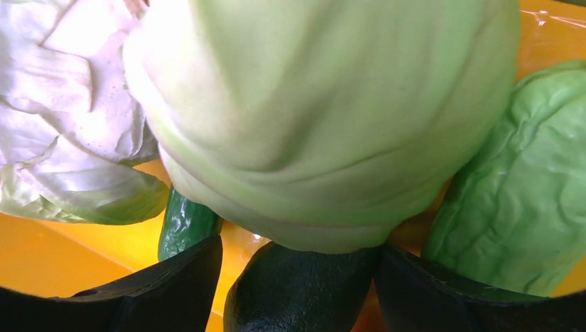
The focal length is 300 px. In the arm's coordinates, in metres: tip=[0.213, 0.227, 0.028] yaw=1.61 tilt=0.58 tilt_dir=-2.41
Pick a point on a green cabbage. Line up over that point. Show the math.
Green cabbage: at (324, 103)
Going straight down, the gripper lands at: (293, 243)
Offset right in the picture ≈ 0.030 m
Offset up in the picture ≈ 0.073 m
Picture right, in the arm's axes = (cos(yaw), sin(yaw)) = (cos(1.61), sin(1.61)) = (-0.039, 0.999)
Picture up, in the arm's axes = (-sin(yaw), cos(yaw)) = (-0.999, -0.039)
Move = offset right × picture right + offset up × picture up = 0.030 × (-0.039, 0.999) + 0.073 × (-0.999, -0.039) = (-0.074, 0.027) m
New position = tip + move = (0.213, 0.227) + (-0.074, 0.027) = (0.139, 0.254) m
Length of the move = √((-0.074)² + 0.027²) = 0.079 m
Already lined up (within 0.02 m)? 0.079 ≥ 0.02, so no
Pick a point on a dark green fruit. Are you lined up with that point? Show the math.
Dark green fruit: at (298, 292)
Going straight down, the gripper lands at: (293, 243)
Offset right in the picture ≈ 0.015 m
Offset up in the picture ≈ 0.002 m
Picture right, in the arm's axes = (cos(yaw), sin(yaw)) = (cos(1.61), sin(1.61)) = (-0.039, 0.999)
Picture up, in the arm's axes = (-sin(yaw), cos(yaw)) = (-0.999, -0.039)
Move = offset right × picture right + offset up × picture up = 0.015 × (-0.039, 0.999) + 0.002 × (-0.999, -0.039) = (-0.003, 0.015) m
New position = tip + move = (0.213, 0.227) + (-0.003, 0.015) = (0.210, 0.242) m
Length of the move = √((-0.003)² + 0.015²) = 0.015 m
Lined up (within 0.02 m)? 0.015 < 0.02, so yes
